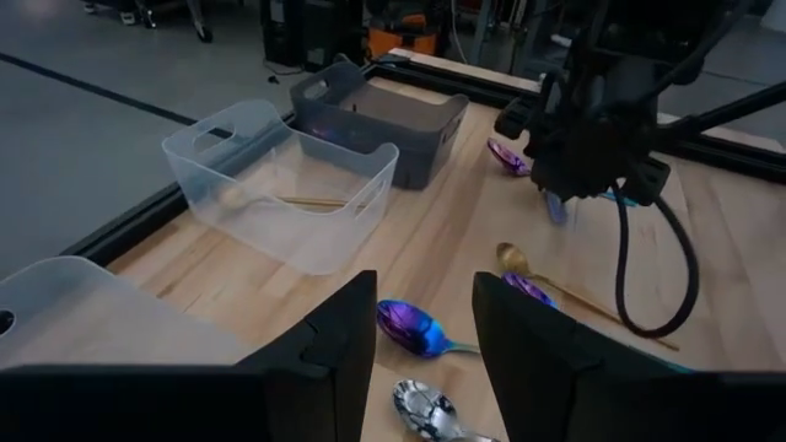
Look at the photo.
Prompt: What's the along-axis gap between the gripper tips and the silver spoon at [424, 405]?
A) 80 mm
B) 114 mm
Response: B

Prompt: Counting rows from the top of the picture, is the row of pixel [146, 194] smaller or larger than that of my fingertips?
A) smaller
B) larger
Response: A

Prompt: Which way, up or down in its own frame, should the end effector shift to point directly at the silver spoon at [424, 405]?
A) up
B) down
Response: B

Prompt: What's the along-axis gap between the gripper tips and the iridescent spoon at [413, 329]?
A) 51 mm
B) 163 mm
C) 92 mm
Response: B

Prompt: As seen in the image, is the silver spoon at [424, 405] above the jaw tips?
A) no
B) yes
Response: A

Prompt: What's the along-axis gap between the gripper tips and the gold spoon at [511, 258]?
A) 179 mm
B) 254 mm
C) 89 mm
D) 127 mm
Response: B

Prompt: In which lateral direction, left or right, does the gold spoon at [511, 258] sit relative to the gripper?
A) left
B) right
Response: B

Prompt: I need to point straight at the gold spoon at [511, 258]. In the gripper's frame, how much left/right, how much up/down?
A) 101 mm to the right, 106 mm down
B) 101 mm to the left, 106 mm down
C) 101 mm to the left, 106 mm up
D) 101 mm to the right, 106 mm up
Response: A

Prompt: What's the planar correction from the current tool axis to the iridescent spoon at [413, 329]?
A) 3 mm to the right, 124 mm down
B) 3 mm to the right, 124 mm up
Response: A

